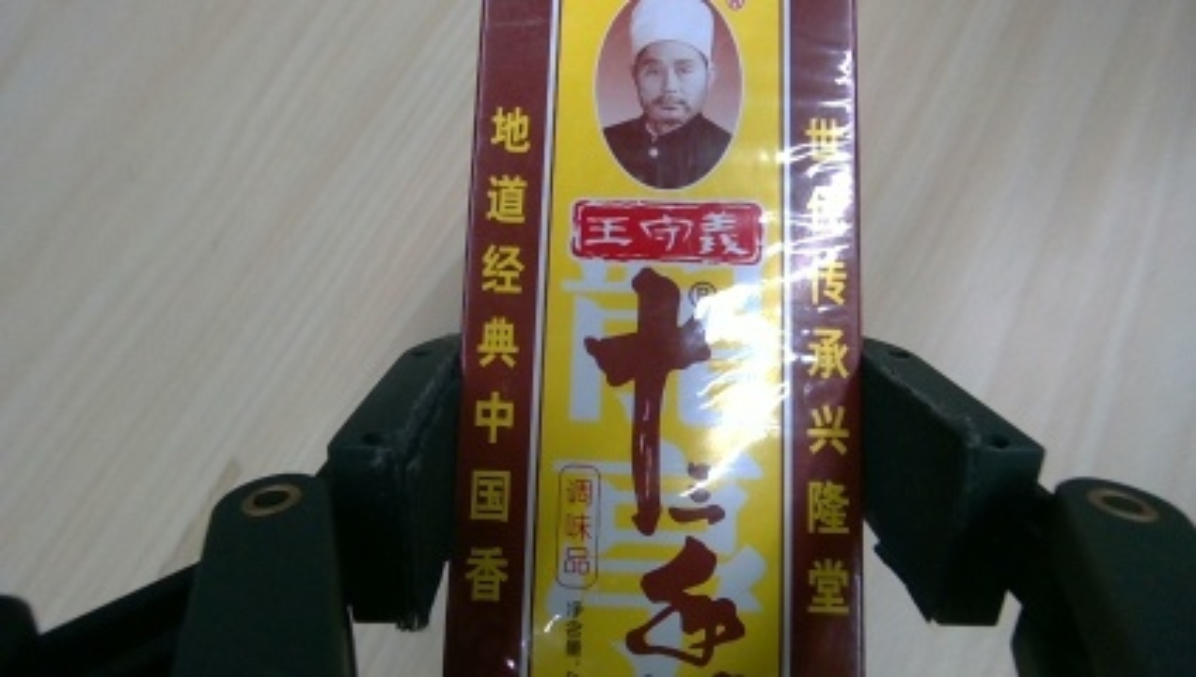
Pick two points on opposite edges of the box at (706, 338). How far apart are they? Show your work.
Physical size ≈ 5.2 cm
Edges: (464, 338), (858, 338)
Apparent size = 858 - 464 = 394 px
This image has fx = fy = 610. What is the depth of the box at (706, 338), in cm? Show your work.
Distance = focal length × physical size / apparent size = 610 × 5.2 / 394 = 8.1 cm
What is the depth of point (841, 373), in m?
0.080
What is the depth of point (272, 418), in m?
0.190
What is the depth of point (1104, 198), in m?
0.170
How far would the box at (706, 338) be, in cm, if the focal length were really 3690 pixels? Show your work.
Distance = focal length × physical size / apparent size = 3690 × 5.2 / 394 = 48.7 cm
